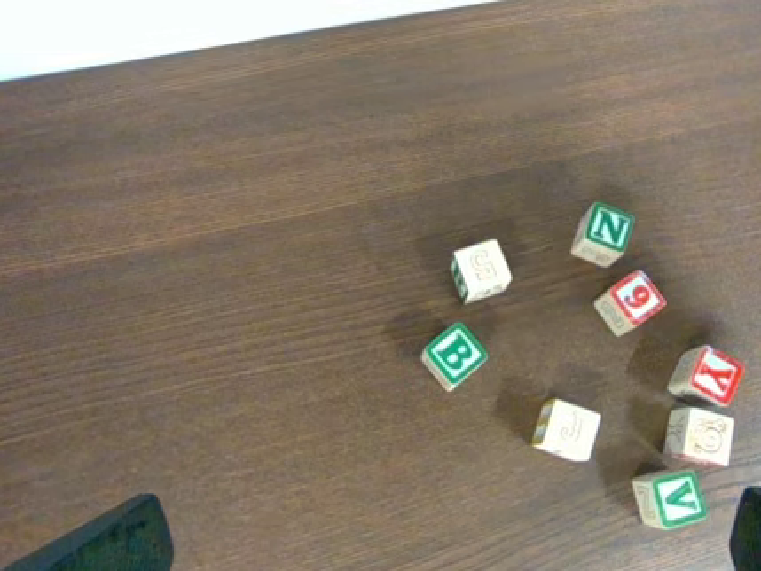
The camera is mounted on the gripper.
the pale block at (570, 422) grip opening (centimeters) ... 3.7
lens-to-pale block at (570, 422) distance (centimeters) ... 35.9
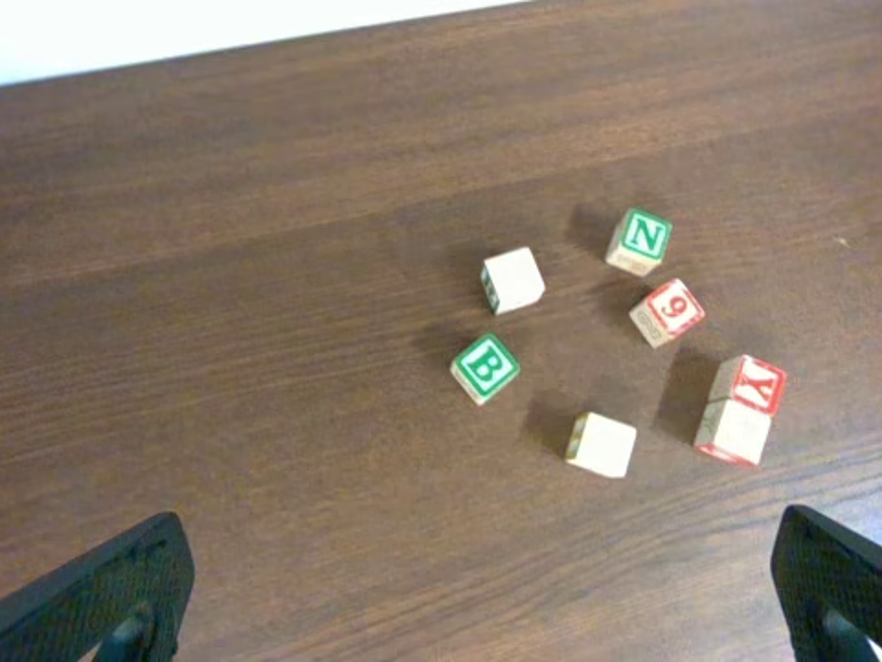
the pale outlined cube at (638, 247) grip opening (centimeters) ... 3.5
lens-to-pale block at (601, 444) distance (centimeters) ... 35.8
